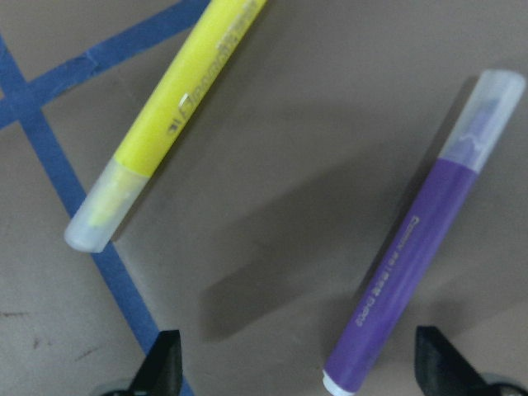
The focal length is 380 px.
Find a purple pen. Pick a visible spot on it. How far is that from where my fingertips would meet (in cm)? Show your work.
Where the fingertips would meet: at (295, 336), depth ≈ 16.0 cm
Purple pen: at (496, 95), depth ≈ 13.7 cm
Ahead = object depth − fingertip depth = 13.7 − 16.0 = -2.3 cm
Right of the fingertips ≈ 7.0 cm
Down from the fingertips ≈ -9.5 cm
Distance = √(ahead² + right² + down²) = √((-2.3)² + 7.0² + (-9.5)²) = 12.0 cm
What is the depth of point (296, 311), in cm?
15.4
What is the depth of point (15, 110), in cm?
14.8
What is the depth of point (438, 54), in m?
0.142
